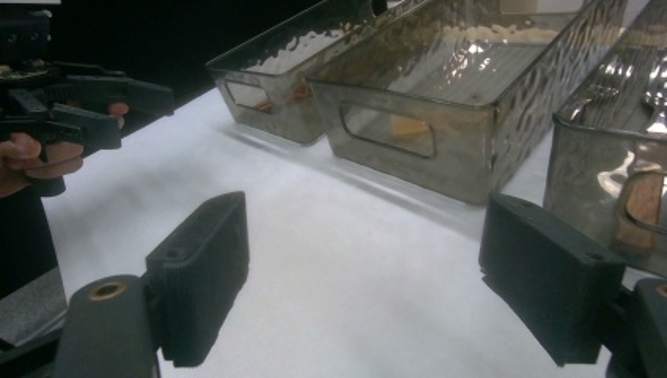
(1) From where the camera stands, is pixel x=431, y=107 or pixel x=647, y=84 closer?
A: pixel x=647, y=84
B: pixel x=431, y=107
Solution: B
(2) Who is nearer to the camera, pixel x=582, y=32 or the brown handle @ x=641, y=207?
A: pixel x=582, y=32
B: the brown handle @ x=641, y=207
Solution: B
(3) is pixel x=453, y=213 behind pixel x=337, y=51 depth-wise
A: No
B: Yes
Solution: A
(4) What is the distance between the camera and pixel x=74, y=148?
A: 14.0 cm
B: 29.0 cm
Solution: B
